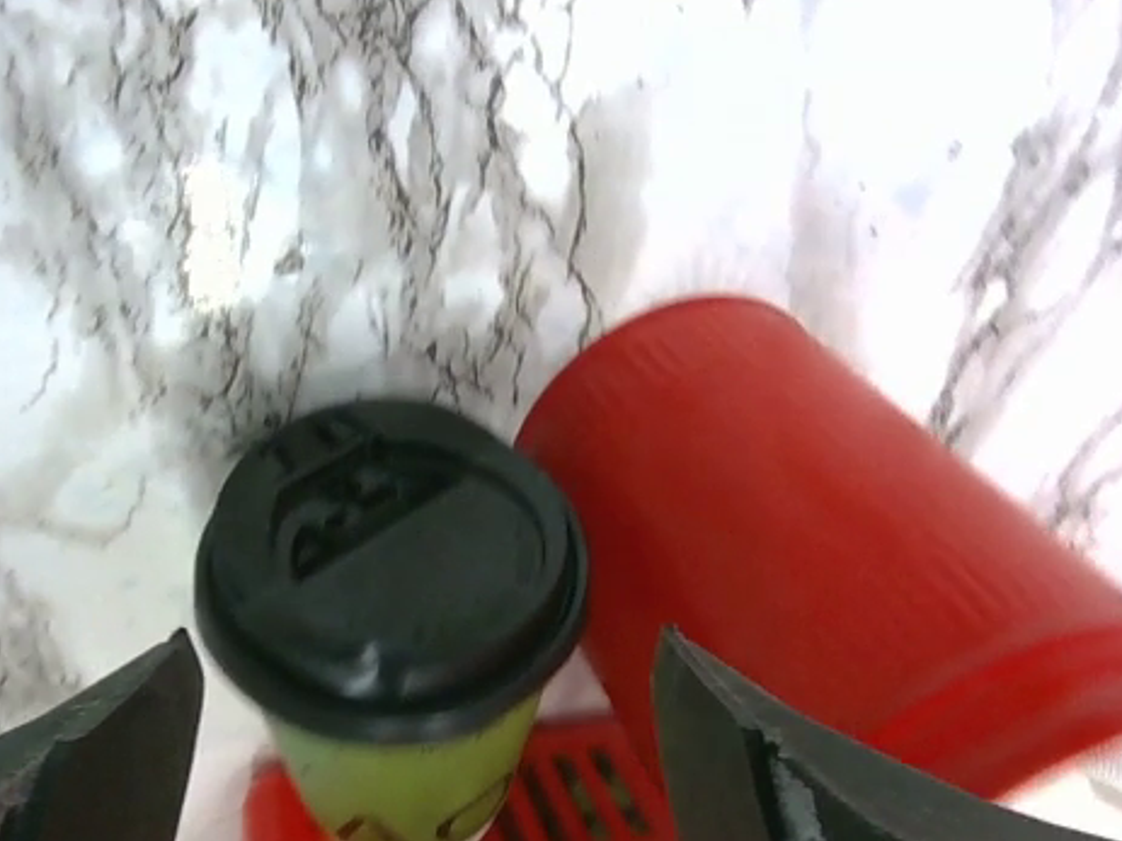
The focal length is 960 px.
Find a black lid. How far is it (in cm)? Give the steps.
Position in the image: (391, 568)
Edges: (197, 570), (585, 570)
Size in pixels = 585 - 197 = 388 px
Real size ~ 8.5 cm
Depth = focal length * real size / size in pixels = 960 * 8.5 / 388 = 21.0 cm
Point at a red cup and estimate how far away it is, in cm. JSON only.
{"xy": [820, 531], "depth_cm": 19.5}
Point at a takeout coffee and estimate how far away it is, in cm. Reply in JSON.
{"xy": [403, 774], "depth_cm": 21.5}
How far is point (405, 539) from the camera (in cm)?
21.0
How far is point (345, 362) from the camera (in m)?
0.236
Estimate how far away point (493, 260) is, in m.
0.232
